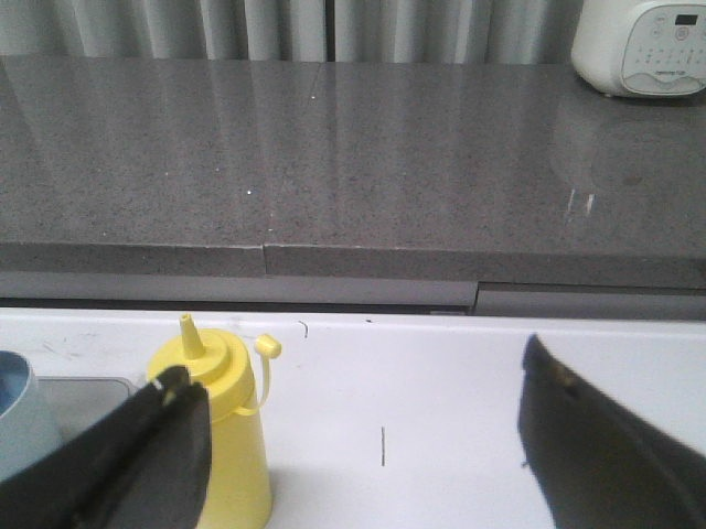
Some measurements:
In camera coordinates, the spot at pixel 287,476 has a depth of 44 cm.
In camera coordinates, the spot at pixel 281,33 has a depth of 109 cm.
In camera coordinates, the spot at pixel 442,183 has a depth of 66 cm.
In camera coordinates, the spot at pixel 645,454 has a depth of 8 cm.
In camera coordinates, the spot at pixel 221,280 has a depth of 59 cm.
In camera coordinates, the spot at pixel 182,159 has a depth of 71 cm.
